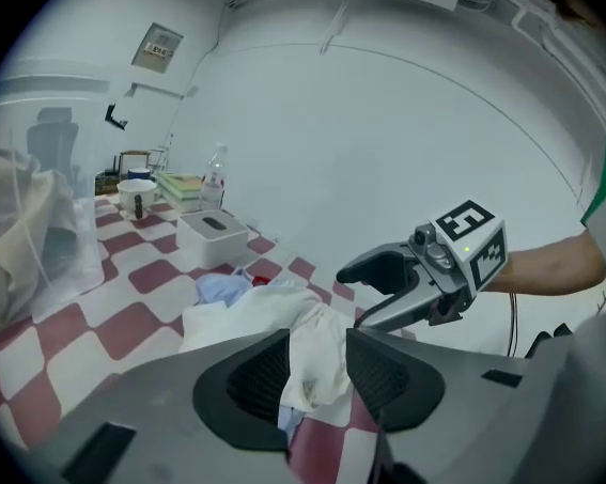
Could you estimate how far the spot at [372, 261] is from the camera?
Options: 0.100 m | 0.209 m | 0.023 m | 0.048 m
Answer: 0.209 m
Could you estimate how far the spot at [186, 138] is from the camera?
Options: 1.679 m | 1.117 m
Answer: 1.679 m
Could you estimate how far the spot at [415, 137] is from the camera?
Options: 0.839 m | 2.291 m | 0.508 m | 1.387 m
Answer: 0.839 m
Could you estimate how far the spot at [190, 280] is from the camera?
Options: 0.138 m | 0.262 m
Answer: 0.262 m
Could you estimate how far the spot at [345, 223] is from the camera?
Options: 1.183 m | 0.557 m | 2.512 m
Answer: 1.183 m
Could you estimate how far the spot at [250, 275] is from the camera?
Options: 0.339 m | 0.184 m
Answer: 0.339 m
